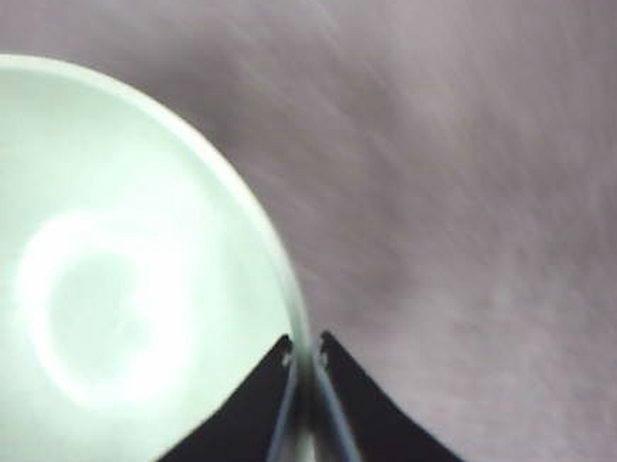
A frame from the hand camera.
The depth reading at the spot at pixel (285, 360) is 117 millimetres.
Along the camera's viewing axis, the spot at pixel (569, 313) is 195 millimetres out.
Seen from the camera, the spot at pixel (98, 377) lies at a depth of 183 millimetres.
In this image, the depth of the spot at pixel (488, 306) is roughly 200 millimetres.
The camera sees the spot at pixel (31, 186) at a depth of 170 millimetres.
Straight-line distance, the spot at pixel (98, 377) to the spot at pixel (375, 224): 97 millimetres.
